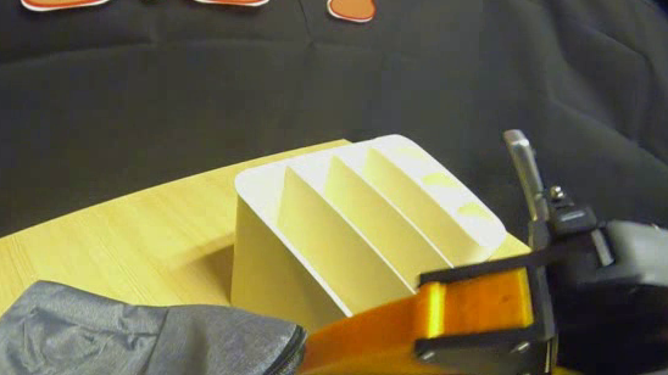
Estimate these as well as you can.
Estimate how far from the lens the spot at (93, 122) is. Report lengths in cm. Leave out the unit. 48.3
I'd like the distance from the camera to the spot at (454, 106). Report lengths in cm. Leave out the unit. 113.6
Check which of the spot at (313, 100) and the spot at (96, 46) is farther from the camera. spot at (313, 100)
30 centimetres: is the spot at (304, 46) farther than that from the camera? Yes
Which one is farther, camera-wise: the spot at (68, 144) or the spot at (372, 55)? spot at (372, 55)
Let me check the distance from the spot at (68, 144) to the spot at (96, 46). Report lengths in cm. Leave out the unit. 17.3
